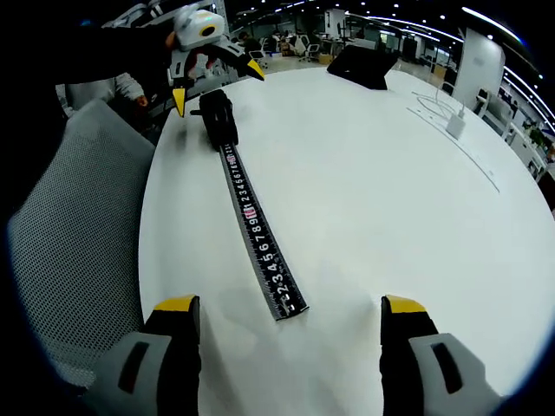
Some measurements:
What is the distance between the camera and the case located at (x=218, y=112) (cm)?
Estimated at 22 cm.
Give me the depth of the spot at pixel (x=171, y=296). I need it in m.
I'd say 0.14 m.
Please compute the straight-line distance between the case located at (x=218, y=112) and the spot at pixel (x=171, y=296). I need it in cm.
approx 24 cm
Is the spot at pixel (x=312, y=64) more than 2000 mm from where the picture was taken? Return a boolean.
true
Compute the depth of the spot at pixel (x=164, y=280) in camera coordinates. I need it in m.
Maybe 0.15 m.
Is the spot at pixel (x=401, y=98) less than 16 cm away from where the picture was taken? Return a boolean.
false
